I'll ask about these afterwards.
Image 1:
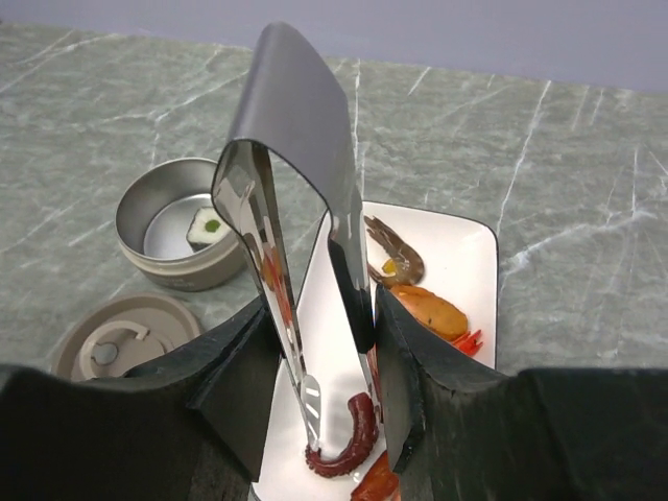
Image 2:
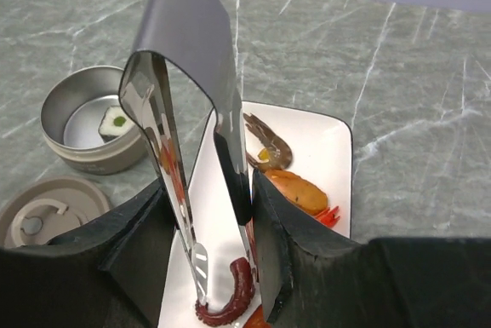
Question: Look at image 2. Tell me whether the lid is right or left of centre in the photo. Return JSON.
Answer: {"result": "left"}

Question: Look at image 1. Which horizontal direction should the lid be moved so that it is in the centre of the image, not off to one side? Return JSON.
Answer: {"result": "right"}

